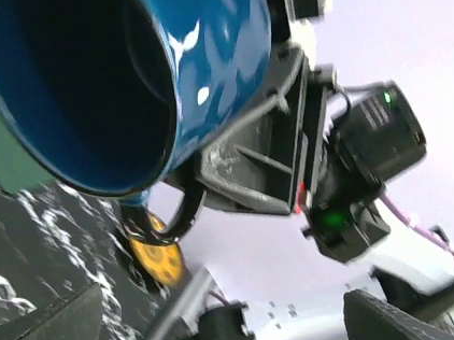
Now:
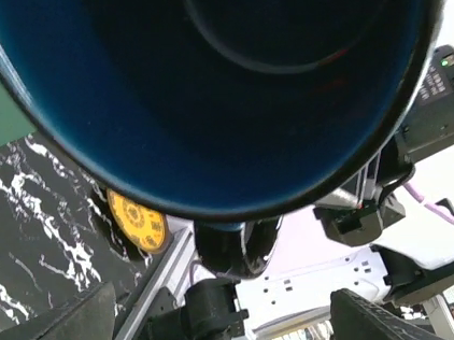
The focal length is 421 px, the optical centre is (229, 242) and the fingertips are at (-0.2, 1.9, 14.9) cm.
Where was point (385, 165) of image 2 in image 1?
[355, 186]
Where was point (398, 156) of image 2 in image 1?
[363, 177]
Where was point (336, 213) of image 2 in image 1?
[319, 230]
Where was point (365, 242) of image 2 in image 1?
[353, 258]
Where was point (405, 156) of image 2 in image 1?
[371, 177]
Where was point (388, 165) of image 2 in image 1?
[359, 186]
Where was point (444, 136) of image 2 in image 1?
[400, 155]
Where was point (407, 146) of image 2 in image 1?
[368, 167]
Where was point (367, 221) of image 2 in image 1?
[348, 235]
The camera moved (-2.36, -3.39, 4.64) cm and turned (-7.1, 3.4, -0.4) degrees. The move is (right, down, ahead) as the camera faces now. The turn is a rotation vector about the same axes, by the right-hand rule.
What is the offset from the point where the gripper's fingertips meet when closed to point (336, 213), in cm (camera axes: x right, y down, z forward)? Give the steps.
In image 1: (319, 230)
Lens distortion: small
With the camera's turn undone = (319, 230) rotated by (7.1, -3.4, 0.4) degrees = (294, 178)
Disparity in x = 294 - 336 = -42 px
Pixels from centre = 294 - 229 = 65 px
Depth = (focal length · move right - pixels from centre · move ahead) / disparity = (421 · (-2.36) - 65 · 4.64) / (-42) = (-993.56 - 301.6) / (-42) = -1295.16 / (-42) = 30.8 cm
Right of the camera = (x - centre x) · depth / focal length = (336 - 229) · 30.8 / 421 = 7.8 cm
Down from the camera = (y - centre y) · depth / focal length = (213 - 242) · 30.8 / 421 = -2.1 cm
Offset = (right, down, depth) - fingertips = (7.8, -2.1, 30.8) - (-0.2, 1.9, 14.9) = (8.0, -4.0, 15.9) cm
Would closing now pinch that exact spot? no
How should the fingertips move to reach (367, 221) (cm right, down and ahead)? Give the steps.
In image 1: (348, 235)
Lens distortion: small
With the camera's turn undone = (348, 235) rotated by (7.1, -3.4, 0.4) degrees = (323, 184)
Disparity in x = 323 - 367 = -44 px
Pixels from centre = 323 - 229 = 94 px
Depth = (focal length · move right - pixels from centre · move ahead) / disparity = (421 · (-2.36) - 94 · 4.64) / (-44) = (-993.56 - 436.16) / (-44) = -1429.72 / (-44) = 32.5 cm
Right of the camera = (x - centre x) · depth / focal length = (367 - 229) · 32.5 / 421 = 10.7 cm
Down from the camera = (y - centre y) · depth / focal length = (221 - 242) · 32.5 / 421 = -1.6 cm
Offset = (right, down, depth) - fingertips = (10.7, -1.6, 32.5) - (-0.2, 1.9, 14.9) = (10.9, -3.5, 17.6) cm
Would closing now pinch that exact spot? no
